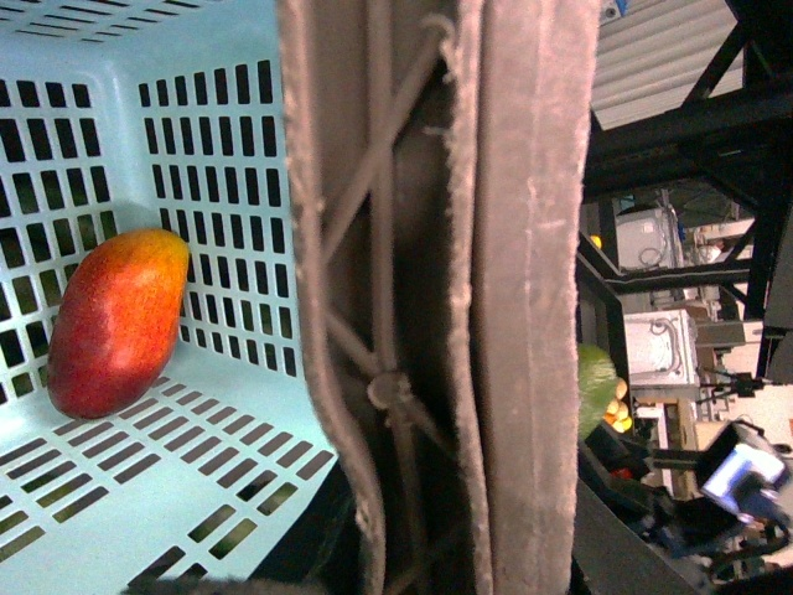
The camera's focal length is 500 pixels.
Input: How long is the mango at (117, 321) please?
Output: about 11.7 centimetres
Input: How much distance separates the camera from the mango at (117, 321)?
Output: about 27.8 centimetres
